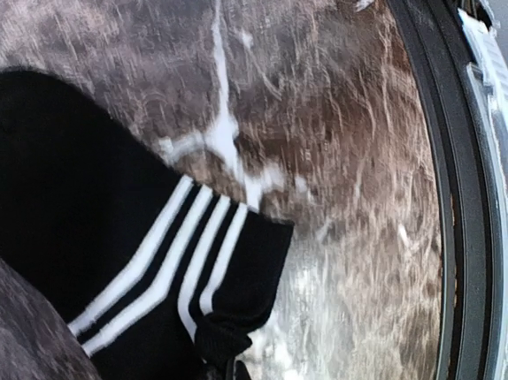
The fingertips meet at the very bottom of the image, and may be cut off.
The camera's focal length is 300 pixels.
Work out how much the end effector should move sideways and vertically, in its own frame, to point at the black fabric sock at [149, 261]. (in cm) 2.8 centimetres to the left, then 2.2 centimetres up
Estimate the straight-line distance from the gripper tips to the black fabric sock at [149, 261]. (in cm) 4.9 centimetres
